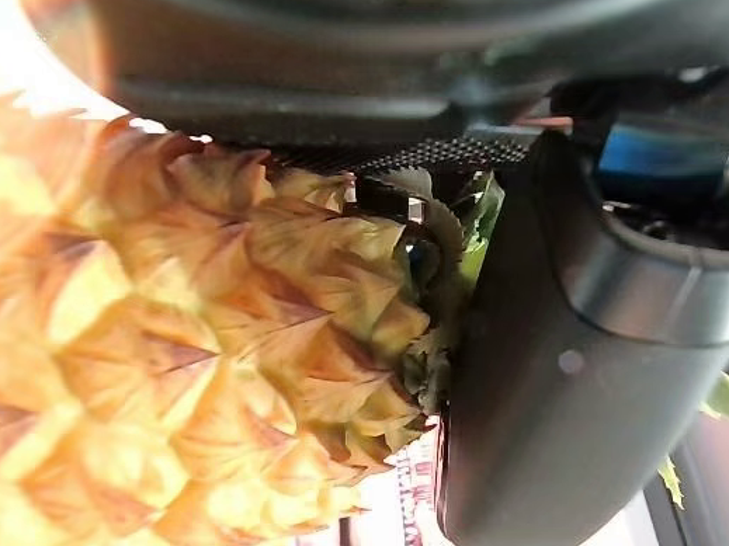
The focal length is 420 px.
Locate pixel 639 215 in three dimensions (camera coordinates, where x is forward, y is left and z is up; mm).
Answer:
(52, -36, 8)

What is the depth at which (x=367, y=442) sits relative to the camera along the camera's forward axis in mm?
79

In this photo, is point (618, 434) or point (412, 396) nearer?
point (618, 434)

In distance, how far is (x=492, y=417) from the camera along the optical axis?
0.062 m

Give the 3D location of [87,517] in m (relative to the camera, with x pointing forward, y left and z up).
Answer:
(0.069, 0.042, -0.038)

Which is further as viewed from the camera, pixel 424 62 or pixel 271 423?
pixel 271 423

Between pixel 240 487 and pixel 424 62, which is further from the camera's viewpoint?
pixel 240 487

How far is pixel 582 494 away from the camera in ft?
0.217

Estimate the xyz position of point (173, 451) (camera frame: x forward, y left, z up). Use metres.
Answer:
(0.070, 0.030, -0.028)

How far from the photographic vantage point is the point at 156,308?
71 millimetres

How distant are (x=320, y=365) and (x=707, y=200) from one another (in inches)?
2.43

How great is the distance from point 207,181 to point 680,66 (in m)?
0.069

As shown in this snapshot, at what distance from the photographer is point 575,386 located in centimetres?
5.3

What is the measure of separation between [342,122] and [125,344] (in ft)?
0.150

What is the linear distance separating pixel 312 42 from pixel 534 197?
3.3cm

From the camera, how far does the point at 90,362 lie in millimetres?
66

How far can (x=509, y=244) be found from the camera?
0.060m

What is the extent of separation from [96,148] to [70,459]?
47 mm

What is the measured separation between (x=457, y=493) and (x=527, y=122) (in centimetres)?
6.4

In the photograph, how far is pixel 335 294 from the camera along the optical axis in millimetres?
75

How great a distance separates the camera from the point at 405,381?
0.079 meters
